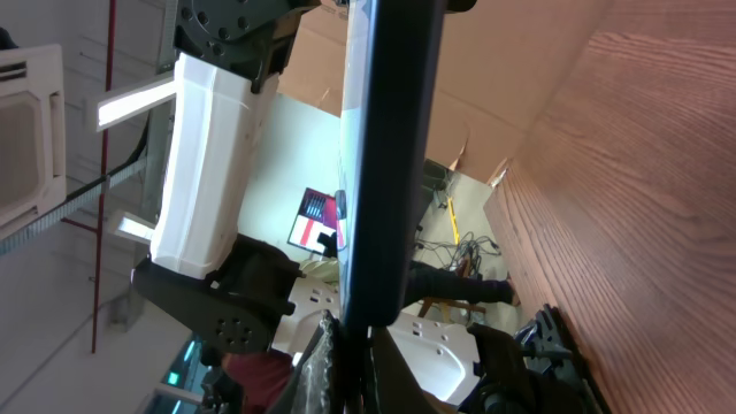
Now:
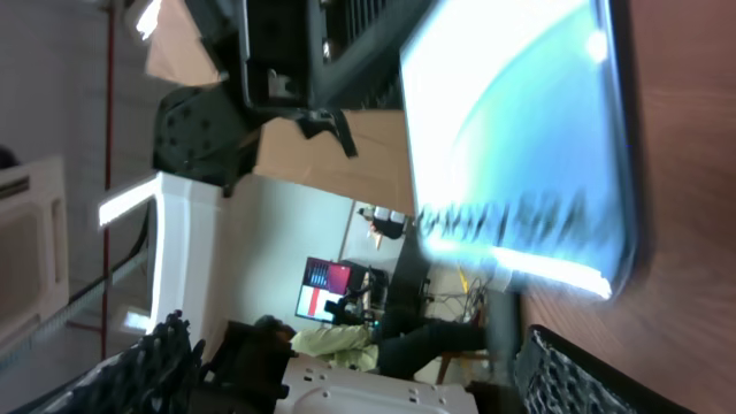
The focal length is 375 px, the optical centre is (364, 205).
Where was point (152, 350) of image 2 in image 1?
on the gripper
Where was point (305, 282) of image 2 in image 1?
[300, 212]
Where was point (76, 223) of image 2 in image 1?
[74, 121]
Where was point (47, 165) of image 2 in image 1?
[45, 52]
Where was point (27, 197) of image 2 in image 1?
[23, 85]
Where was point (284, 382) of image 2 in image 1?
[291, 299]
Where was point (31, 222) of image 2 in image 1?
[28, 112]
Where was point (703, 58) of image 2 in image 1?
out of view
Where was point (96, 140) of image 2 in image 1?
[97, 35]
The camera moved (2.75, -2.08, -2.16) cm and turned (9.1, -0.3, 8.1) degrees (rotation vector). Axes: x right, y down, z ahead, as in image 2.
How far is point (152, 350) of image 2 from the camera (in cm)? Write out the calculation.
Match in image 1: it moves with the camera, so can't triangulate
Depth ≈ 7.6 cm
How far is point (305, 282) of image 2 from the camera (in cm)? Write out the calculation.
Match in image 1: (300, 212)
Lens distortion: small
Corrected for the turn = (300, 212) rotated by (-9.1, 0.3, -8.1) degrees = (307, 281)
Disparity in x = 307 − 305 = 2 px, too small to triangulate
Depth ≈ 368.5 cm
